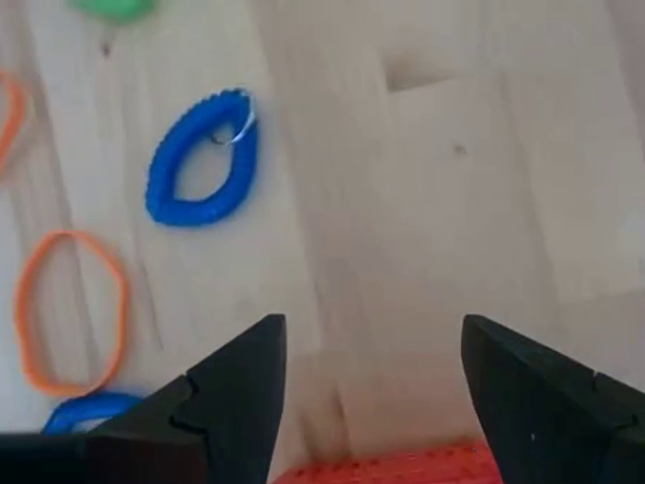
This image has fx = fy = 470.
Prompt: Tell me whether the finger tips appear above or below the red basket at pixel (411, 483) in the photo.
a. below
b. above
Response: b

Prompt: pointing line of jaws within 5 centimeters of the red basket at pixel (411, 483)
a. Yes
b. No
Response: b

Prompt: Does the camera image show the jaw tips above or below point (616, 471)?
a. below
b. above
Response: b

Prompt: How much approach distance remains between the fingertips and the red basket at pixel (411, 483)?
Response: 14 millimeters.

